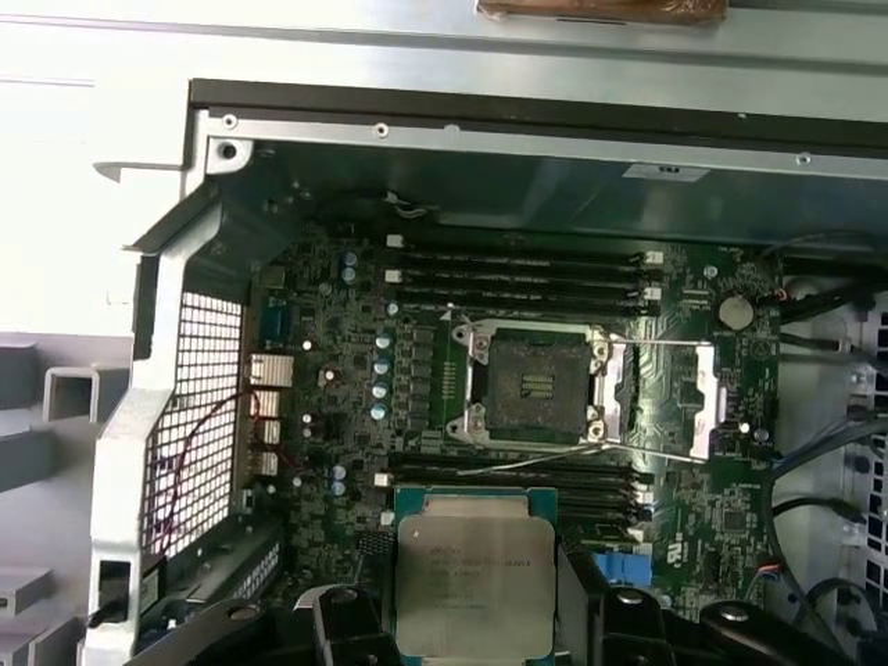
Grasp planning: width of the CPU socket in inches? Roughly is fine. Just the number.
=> 3
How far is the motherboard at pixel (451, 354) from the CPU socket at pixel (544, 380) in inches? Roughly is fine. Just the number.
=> 2
